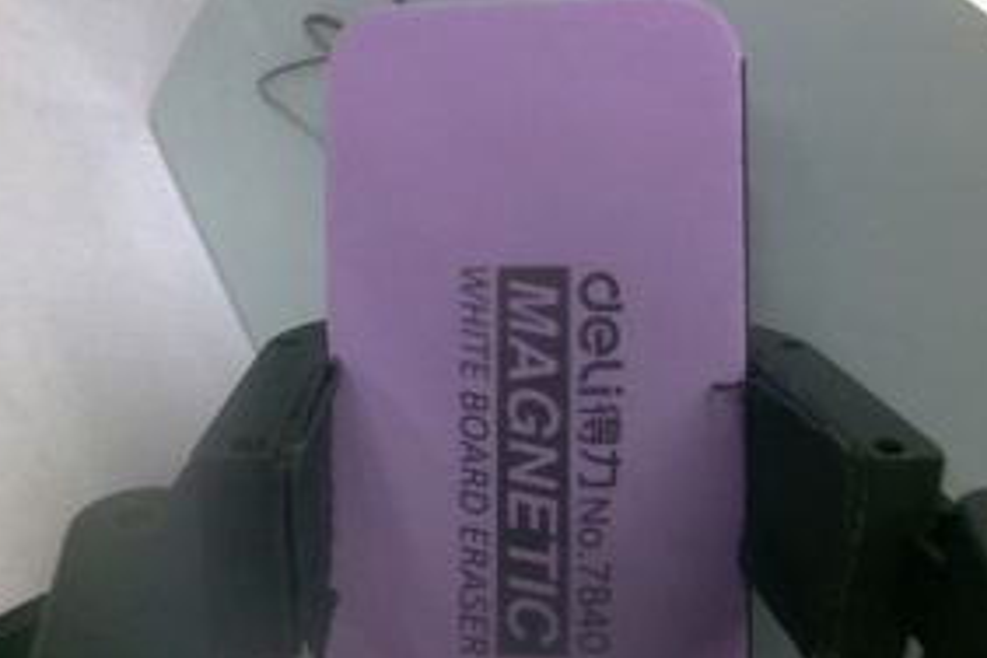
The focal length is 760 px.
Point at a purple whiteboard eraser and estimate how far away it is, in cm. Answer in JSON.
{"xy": [537, 162], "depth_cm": 8.6}
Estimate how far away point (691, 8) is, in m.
0.08
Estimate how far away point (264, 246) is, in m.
0.18
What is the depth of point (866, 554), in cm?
6.9
